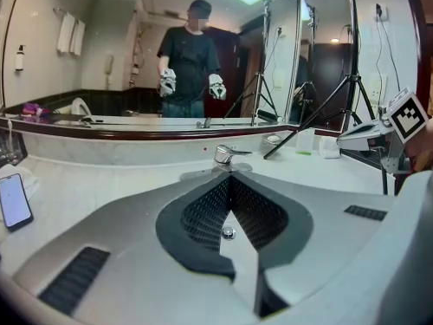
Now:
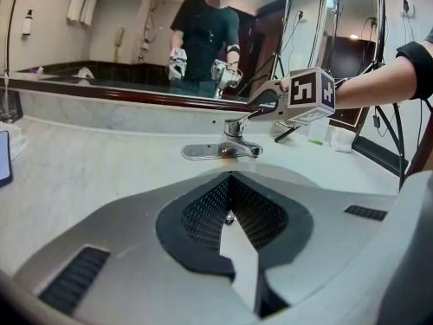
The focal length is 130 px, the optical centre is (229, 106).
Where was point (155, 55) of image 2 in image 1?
[145, 78]
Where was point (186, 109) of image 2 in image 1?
[179, 141]
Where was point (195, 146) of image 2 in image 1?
[190, 173]
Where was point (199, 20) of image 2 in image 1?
[184, 46]
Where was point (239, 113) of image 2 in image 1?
[227, 138]
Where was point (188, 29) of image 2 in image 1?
[173, 55]
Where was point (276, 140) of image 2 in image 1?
[265, 157]
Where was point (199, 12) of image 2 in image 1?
[182, 39]
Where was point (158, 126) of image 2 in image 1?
[155, 158]
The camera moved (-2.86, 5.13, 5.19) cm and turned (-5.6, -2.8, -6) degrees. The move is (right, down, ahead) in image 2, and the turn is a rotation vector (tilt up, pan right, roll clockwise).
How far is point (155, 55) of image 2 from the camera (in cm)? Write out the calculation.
In image 1: (145, 78)
Lens distortion: too large to triangulate
Depth by eye ≈ 178.7 cm
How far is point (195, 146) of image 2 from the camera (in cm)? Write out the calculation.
In image 1: (190, 173)
Lens distortion: too large to triangulate
Depth by eye ≈ 37.1 cm
